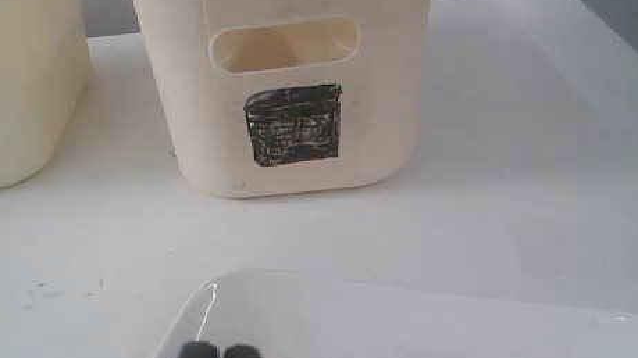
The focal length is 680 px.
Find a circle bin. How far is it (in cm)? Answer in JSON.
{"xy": [281, 9], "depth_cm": 35.8}
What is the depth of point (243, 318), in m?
0.379
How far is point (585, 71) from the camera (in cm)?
53.7
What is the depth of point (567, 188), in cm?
42.4
